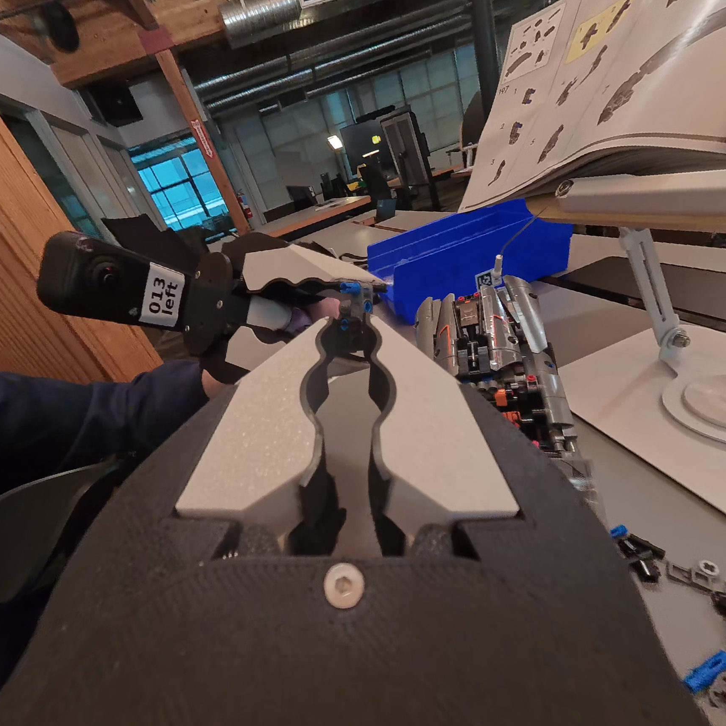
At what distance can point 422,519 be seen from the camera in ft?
0.227

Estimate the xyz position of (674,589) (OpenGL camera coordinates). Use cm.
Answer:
(16.2, -11.7, -19.1)

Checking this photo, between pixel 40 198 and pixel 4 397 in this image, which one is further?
pixel 40 198

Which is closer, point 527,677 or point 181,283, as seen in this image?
point 527,677

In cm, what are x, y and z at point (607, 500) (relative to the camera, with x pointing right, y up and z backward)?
(16.1, -9.0, -23.8)

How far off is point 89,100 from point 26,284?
583.3 centimetres

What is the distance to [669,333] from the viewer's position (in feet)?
1.017

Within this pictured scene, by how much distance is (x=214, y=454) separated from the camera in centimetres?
7.3

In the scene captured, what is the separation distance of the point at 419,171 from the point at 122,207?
4.331 metres

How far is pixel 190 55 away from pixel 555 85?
19.515ft

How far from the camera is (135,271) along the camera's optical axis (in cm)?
20.0

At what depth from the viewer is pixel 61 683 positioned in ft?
0.133

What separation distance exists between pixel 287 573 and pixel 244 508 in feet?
0.055

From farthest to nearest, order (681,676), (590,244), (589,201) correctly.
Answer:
(590,244), (589,201), (681,676)

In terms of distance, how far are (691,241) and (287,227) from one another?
1527mm

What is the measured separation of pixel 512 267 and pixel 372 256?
267mm

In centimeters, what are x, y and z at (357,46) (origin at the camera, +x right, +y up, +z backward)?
(-9.3, 454.8, -467.4)

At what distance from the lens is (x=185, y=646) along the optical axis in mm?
44

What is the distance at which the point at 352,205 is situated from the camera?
69.98 inches

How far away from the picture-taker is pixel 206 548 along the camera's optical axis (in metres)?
0.057

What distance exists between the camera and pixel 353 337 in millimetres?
143

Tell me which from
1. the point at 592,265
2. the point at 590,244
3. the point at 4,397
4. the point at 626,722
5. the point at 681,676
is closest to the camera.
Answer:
the point at 626,722

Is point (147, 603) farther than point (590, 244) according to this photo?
No
